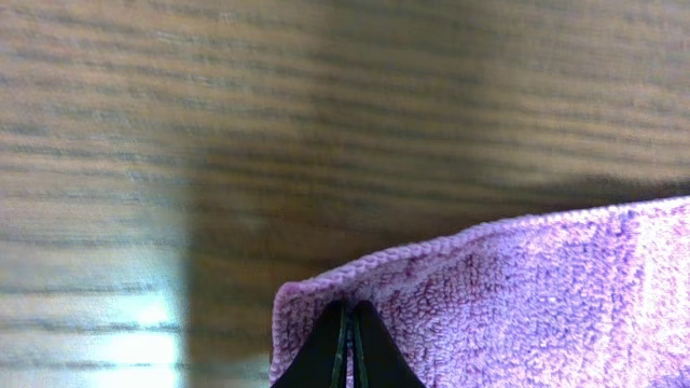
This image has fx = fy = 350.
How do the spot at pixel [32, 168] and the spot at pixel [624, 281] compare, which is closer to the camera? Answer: the spot at pixel [32, 168]
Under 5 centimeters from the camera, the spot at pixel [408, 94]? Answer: no
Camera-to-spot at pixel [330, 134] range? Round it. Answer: 9 centimeters
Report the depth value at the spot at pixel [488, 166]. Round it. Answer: 10 centimeters
